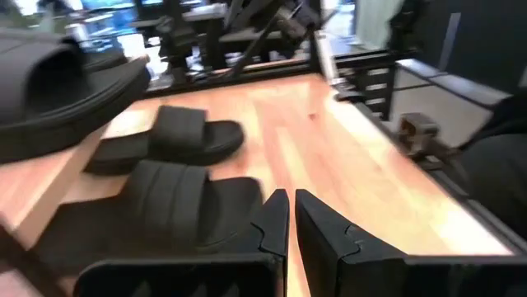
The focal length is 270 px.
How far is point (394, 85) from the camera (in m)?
0.81
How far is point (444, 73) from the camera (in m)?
3.25
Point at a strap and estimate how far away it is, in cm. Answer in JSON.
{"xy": [176, 132], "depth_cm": 39.8}
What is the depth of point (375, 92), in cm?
81.6
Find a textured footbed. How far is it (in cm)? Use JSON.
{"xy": [121, 151], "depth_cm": 41.9}
